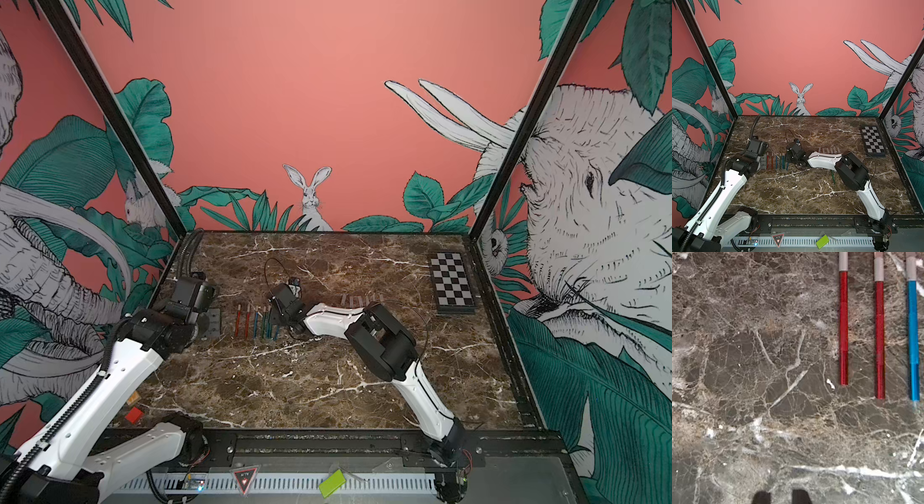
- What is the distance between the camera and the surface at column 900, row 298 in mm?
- I'd say 280 mm.
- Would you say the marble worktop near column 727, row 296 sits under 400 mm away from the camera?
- Yes
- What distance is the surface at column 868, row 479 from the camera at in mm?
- Roughly 279 mm from the viewpoint.
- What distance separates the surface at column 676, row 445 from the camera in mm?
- Looks like 298 mm.
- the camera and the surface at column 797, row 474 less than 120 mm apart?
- No
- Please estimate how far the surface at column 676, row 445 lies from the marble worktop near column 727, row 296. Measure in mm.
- It comes to 136 mm.
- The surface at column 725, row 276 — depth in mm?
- About 298 mm from the camera.
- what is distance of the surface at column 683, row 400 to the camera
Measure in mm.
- It's roughly 298 mm from the lens.
